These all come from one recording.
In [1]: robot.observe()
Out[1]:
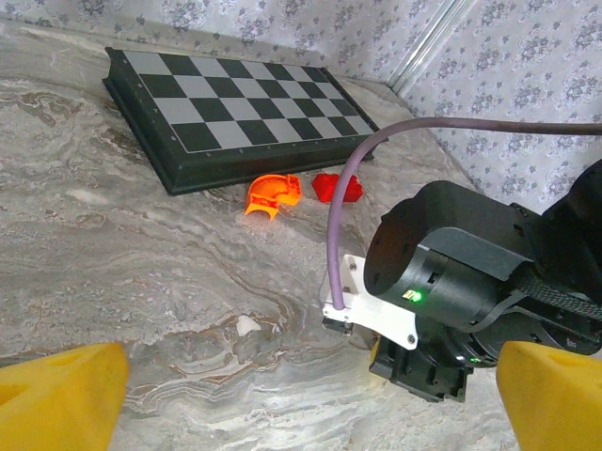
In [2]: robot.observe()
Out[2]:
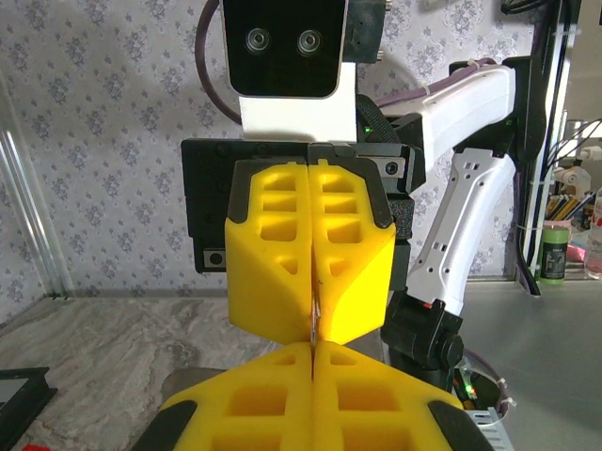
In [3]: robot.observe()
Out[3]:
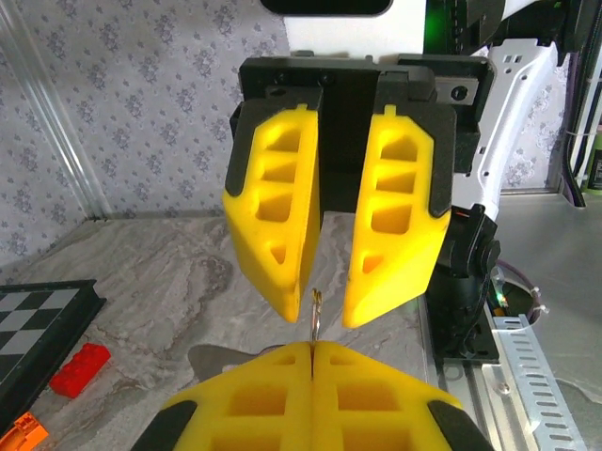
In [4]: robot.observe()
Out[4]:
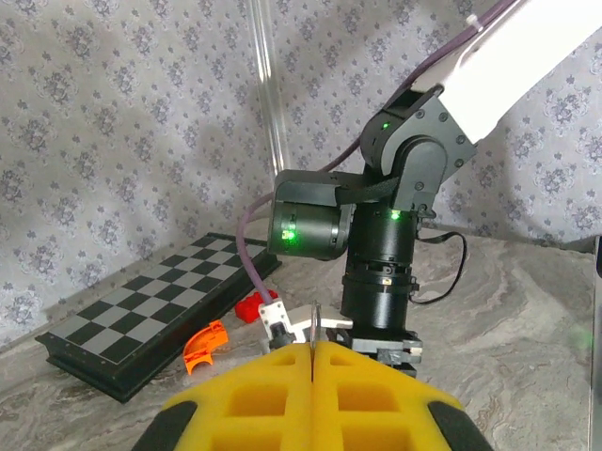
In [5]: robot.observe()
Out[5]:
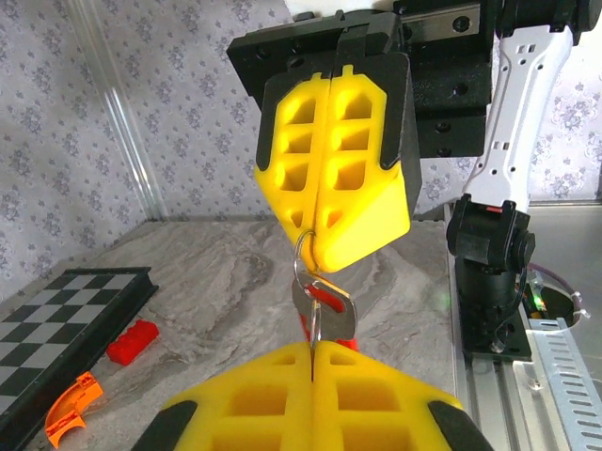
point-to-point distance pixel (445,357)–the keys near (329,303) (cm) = 36.0
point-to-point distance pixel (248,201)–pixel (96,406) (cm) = 56.0
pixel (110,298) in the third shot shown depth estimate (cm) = 59.0
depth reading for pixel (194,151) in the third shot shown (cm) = 79.3
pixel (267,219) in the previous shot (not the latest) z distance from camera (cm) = 92.3
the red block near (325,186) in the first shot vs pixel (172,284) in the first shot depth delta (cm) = 15.6
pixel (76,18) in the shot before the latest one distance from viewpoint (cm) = 60.5
